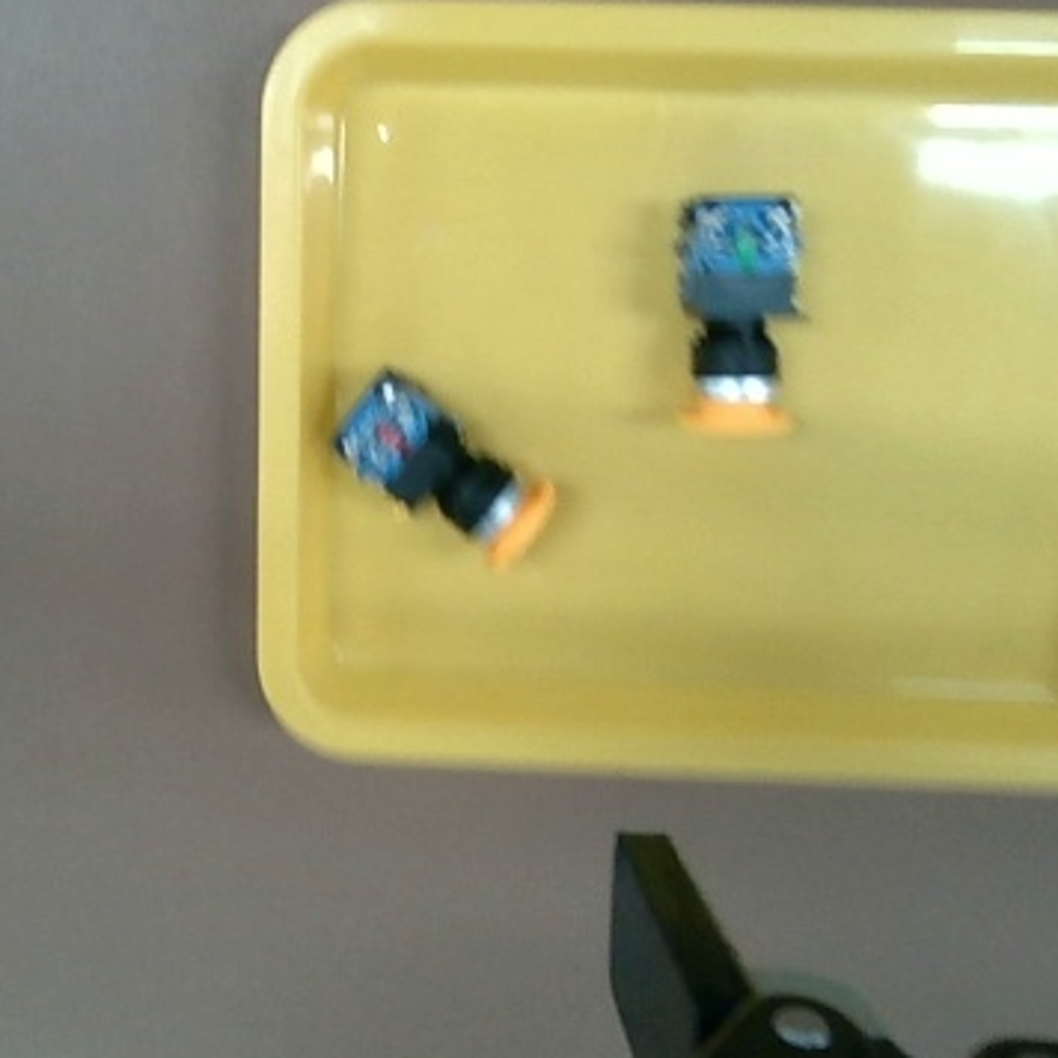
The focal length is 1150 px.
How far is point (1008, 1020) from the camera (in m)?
0.456
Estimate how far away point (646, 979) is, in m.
0.131
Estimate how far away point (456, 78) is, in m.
0.397
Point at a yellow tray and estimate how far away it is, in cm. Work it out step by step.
Location: (955, 583)
Opposite edges: (767, 773), (784, 10)
Apparent span = sqrt((784 - 767)^2 + (773 - 10)^2) = 763 px
Actual span: about 26.5 cm
Distance from the camera = focal length * actual span / apparent span = 1150 * 26.5 / 763 = 39.9 cm
